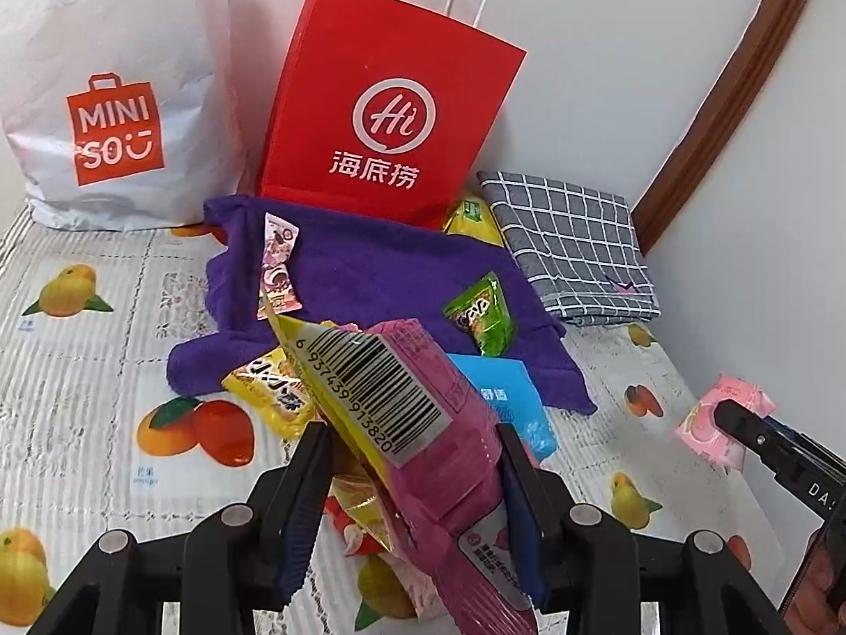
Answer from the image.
### Would a person facing the camera need to reach to their right to get the white MINISO bag at column 112, row 24?
yes

### Is this statement false or true: the red paper bag at column 391, row 93 is smaller than the barcode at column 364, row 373 in real life?
false

### Would the barcode lead if the yellow packet at column 472, row 219 and the barcode got reeled in toward the camera together?
yes

### Suppose you set the red paper bag at column 391, row 93 and the barcode one over the other. Which one could be fully concealed beneath the other, the barcode or the red paper bag at column 391, row 93?
the barcode

